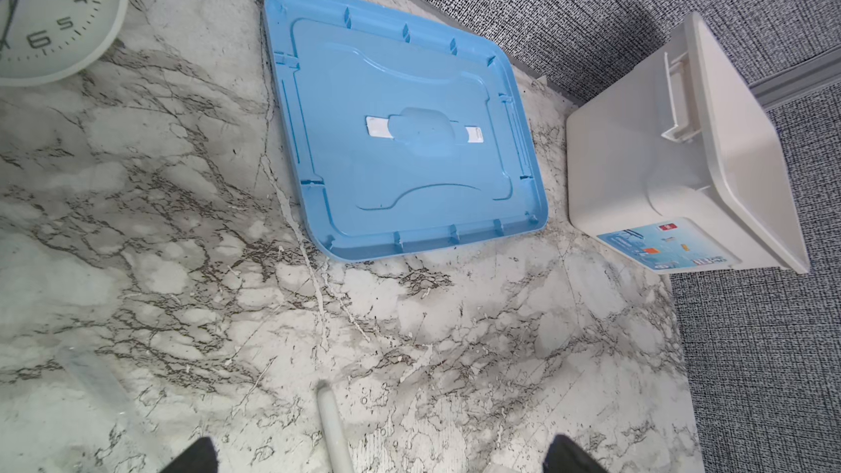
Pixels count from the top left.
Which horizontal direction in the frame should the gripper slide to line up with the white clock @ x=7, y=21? Left.
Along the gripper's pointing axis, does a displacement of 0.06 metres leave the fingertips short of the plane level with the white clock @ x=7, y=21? Yep.
